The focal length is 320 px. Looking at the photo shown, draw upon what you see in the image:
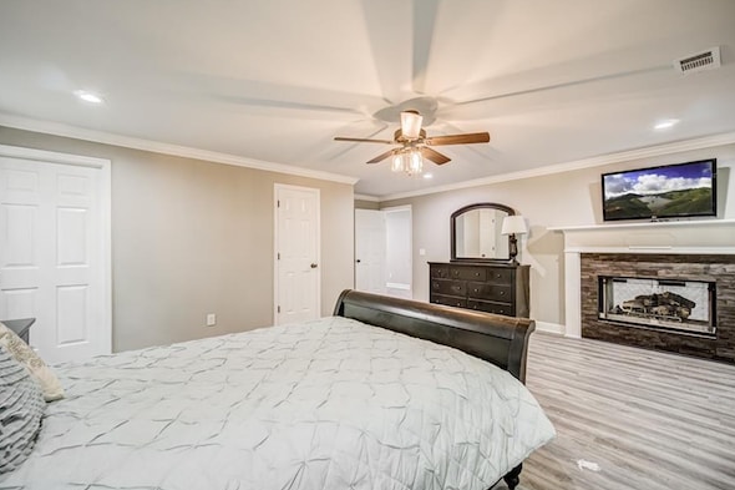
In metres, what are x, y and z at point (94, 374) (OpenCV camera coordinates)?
(-1.29, 0.61, 1.51)

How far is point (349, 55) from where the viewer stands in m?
1.96

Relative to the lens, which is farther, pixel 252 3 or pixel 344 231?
pixel 344 231

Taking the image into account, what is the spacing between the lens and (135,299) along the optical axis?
3450 millimetres

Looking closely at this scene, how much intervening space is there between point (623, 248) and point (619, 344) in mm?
1219

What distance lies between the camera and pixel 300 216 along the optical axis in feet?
15.8

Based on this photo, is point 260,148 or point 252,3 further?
point 260,148

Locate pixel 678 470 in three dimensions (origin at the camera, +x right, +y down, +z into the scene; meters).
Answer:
(1.78, 1.29, 1.80)

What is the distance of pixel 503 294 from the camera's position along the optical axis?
4.70 m

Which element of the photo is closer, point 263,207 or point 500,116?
point 500,116

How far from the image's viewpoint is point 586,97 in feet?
8.31

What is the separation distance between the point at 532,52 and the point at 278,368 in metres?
2.32

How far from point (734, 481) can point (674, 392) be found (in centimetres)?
120

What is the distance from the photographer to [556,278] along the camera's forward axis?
4663 millimetres

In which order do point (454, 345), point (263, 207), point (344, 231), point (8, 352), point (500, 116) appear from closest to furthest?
point (8, 352)
point (454, 345)
point (500, 116)
point (263, 207)
point (344, 231)

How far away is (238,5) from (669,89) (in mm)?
3056

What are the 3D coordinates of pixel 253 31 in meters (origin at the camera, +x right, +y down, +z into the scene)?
(-0.63, -1.18, 1.77)

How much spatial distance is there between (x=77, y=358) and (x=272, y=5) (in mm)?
3718

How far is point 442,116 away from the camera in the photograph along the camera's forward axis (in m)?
2.82

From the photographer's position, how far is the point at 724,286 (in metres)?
3.36

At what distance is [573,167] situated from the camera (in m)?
4.46

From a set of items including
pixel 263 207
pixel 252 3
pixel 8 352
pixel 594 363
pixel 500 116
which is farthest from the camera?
pixel 263 207

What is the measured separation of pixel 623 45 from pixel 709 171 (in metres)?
2.73
